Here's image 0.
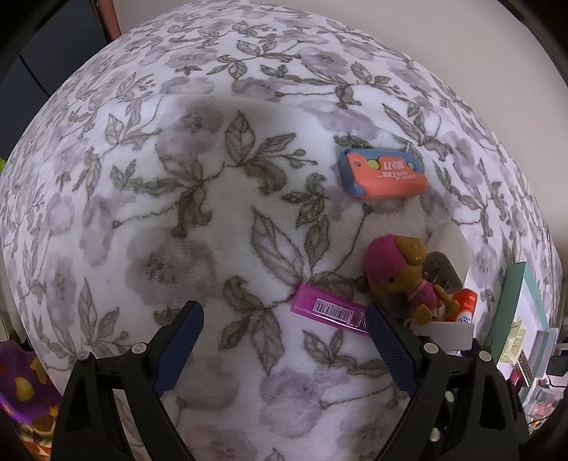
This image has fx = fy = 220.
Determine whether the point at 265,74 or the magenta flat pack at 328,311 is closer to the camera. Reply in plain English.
the magenta flat pack at 328,311
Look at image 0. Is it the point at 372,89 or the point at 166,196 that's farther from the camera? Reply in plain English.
The point at 372,89 sits farther back.
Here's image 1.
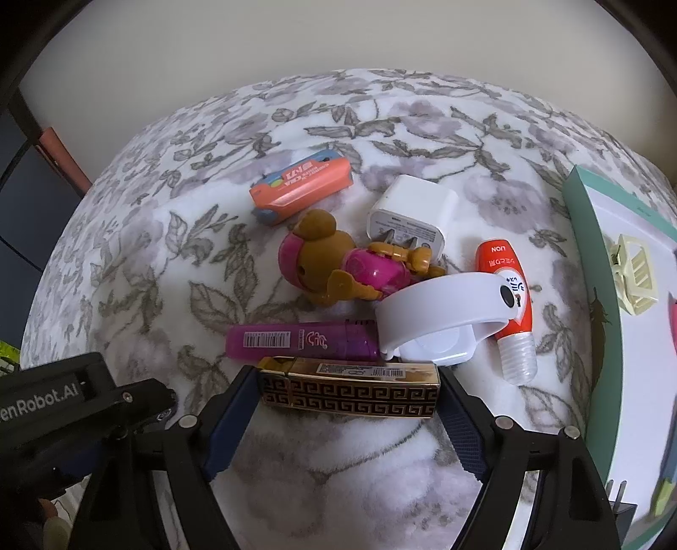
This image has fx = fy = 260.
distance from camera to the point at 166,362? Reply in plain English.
The point at 166,362 sits about 0.141 m away.
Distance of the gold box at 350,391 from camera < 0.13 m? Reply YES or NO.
YES
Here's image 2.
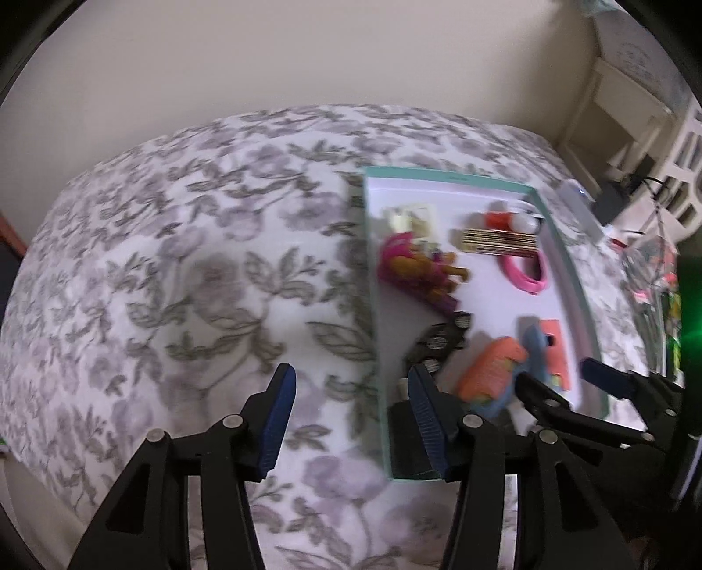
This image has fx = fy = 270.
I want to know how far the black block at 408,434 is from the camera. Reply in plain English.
Close to 0.149 m.
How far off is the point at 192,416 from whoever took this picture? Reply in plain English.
Depth: 0.185 m.
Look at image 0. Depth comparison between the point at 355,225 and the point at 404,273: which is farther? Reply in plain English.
Farther: the point at 355,225
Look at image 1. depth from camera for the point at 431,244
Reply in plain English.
Its depth is about 0.121 m.
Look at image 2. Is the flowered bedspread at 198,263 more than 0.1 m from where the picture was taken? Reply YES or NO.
YES
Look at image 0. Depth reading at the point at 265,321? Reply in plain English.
About 0.133 m.
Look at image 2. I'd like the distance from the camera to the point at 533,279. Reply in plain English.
I'd estimate 0.238 m.
